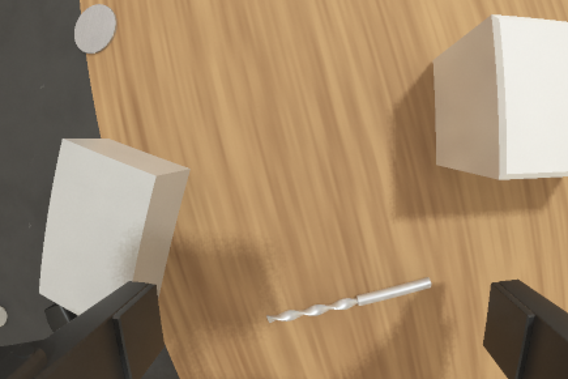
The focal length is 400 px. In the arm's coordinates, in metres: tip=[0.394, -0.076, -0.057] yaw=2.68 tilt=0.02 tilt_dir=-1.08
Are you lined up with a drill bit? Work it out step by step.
Drill bit: at (359, 299)
Going straight down, the gripper lands at: (325, 275)
Offset right in the picture ≈ 0.013 m
Offset up in the picture ≈ -0.008 m
Picture right, in the arm's axes = (cos(yaw), sin(yaw)) = (cos(2.68), sin(2.68)) = (-0.895, 0.445)
Picture up, in the arm's axes = (-sin(yaw), cos(yaw)) = (-0.445, -0.895)
Move = offset right × picture right + offset up × picture up = 0.013 × (-0.895, 0.445) + (-0.008) × (-0.445, -0.895) = (-0.008, 0.013) m
Goal = tip + move = (0.394, -0.076) + (-0.008, 0.013) = (0.386, -0.063) m
Distance to move = √((-0.008)² + 0.013²) = 0.015 m
Lined up (within 0.02 m)? 0.015 < 0.02, so yes
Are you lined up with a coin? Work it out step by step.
Coin: at (95, 29)
Going straight down, the gripper lands at: (325, 275)
Offset right in the picture ≈ -0.097 m
Offset up in the picture ≈ 0.101 m
Picture right, in the arm's axes = (cos(yaw), sin(yaw)) = (cos(2.68), sin(2.68)) = (-0.895, 0.445)
Picture up, in the arm's axes = (-sin(yaw), cos(yaw)) = (-0.445, -0.895)
Move = offset right × picture right + offset up × picture up = -0.097 × (-0.895, 0.445) + 0.101 × (-0.445, -0.895) = (0.042, -0.134) m
Goal = tip + move = (0.394, -0.076) + (0.042, -0.134) = (0.436, -0.210) m
Distance to move = √(0.042² + (-0.134)²) = 0.140 m
Lined up (within 0.02 m)? 0.140 ≥ 0.02, so no
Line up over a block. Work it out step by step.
Block: at (107, 221)
Going straight down, the gripper lands at: (325, 275)
Offset right in the picture ≈ -0.071 m
Offset up in the picture ≈ 0.027 m
Picture right, in the arm's axes = (cos(yaw), sin(yaw)) = (cos(2.68), sin(2.68)) = (-0.895, 0.445)
Picture up, in the arm's axes = (-sin(yaw), cos(yaw)) = (-0.445, -0.895)
Move = offset right × picture right + offset up × picture up = -0.071 × (-0.895, 0.445) + 0.027 × (-0.445, -0.895) = (0.052, -0.056) m
Goal = tip + move = (0.394, -0.076) + (0.052, -0.056) = (0.446, -0.132) m
Distance to move = √(0.052² + (-0.056)²) = 0.076 m
Lined up to begin with (within 0.02 m)? 0.076 ≥ 0.02, so no
